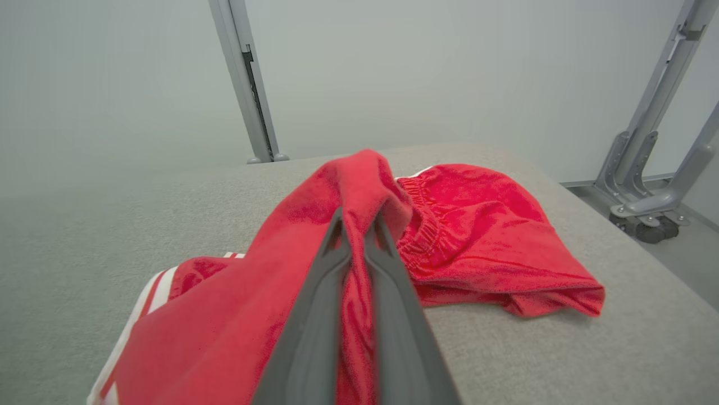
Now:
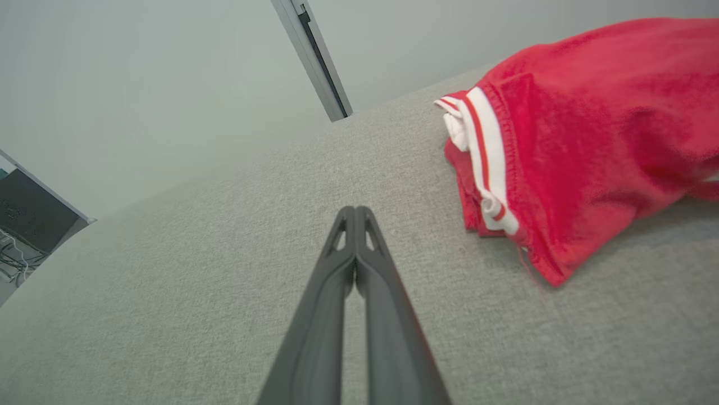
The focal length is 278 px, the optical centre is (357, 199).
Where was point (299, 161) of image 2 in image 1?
[199, 202]
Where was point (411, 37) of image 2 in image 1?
[344, 103]
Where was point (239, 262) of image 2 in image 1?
[96, 307]
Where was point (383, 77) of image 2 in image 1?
[313, 130]
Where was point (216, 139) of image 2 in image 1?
[122, 146]
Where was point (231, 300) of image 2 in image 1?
[74, 351]
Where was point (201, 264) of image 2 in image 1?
[53, 301]
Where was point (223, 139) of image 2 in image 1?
[130, 149]
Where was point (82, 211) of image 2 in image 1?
out of view
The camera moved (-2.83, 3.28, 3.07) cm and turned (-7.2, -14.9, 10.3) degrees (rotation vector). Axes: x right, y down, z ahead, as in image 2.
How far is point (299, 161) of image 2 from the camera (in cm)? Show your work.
In image 1: (199, 202)
Lens distortion: small
Corrected for the turn = (199, 202) rotated by (7.2, 14.9, -10.3) degrees = (283, 188)
Parallax in y = 188 - 161 = 27 px
Pixels from centre = 188 - 199 = -11 px
Depth = (focal length · move down - pixels from centre · move ahead) / parallax = (278 · 3.28 - (-11) · 3.07) / 27 = (911.84 - (-33.77)) / 27 = 945.61 / 27 = 35.0 cm
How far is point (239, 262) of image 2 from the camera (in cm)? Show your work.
In image 1: (96, 307)
Lens distortion: too large to triangulate
Depth by eye ≈ 23.8 cm
